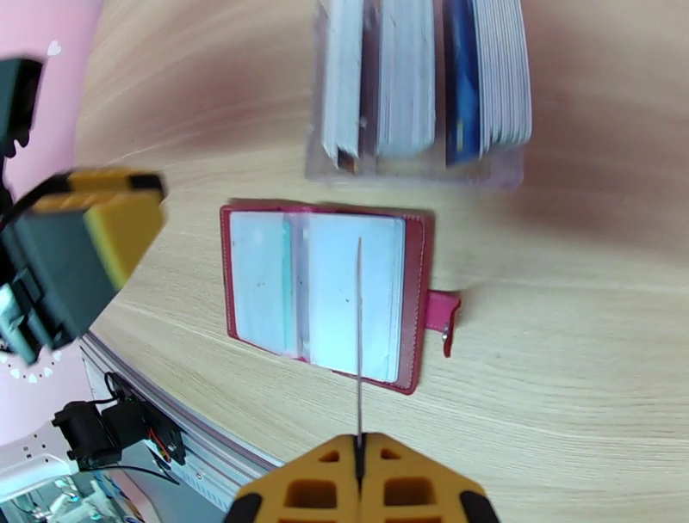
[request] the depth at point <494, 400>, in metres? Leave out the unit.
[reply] 0.186
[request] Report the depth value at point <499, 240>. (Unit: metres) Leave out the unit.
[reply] 0.173
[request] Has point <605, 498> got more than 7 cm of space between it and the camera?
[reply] Yep
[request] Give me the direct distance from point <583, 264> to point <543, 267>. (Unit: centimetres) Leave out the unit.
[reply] 2.2
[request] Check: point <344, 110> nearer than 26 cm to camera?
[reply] Yep
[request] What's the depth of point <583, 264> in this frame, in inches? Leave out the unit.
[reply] 6.0
